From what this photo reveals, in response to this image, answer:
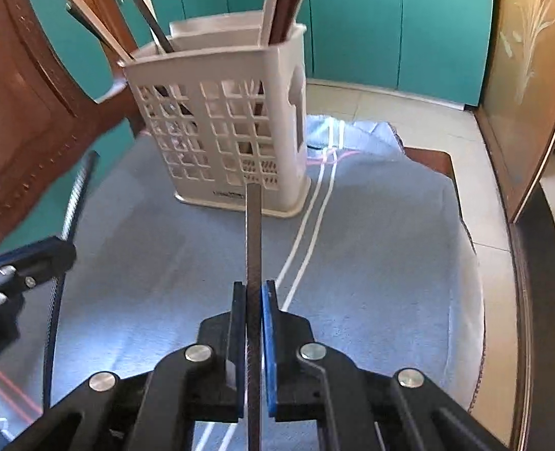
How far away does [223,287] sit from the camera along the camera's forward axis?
0.792 feet

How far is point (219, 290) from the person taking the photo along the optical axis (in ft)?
0.787

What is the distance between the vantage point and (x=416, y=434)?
0.166 feet

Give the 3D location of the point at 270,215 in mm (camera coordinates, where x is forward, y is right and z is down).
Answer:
(289, -7, -9)

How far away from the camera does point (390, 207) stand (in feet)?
0.860

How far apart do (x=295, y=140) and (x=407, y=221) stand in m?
0.115

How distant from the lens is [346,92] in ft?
4.671

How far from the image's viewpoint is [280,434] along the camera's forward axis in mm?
161

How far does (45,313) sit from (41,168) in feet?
0.470

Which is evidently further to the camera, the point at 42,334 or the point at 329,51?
the point at 329,51

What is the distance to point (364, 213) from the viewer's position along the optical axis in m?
0.268

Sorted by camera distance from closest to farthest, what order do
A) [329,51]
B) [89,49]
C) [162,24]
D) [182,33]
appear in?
[182,33] → [89,49] → [162,24] → [329,51]

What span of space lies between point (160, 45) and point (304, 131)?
0.157 meters

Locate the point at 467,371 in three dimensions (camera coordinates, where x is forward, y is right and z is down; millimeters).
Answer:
(171, 133, 101)

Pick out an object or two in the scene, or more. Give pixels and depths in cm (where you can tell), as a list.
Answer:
- towel (362,247): 24.7 cm
- grey metal chopstick (254,238)

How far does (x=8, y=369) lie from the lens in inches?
6.97

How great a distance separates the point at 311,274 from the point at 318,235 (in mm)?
39
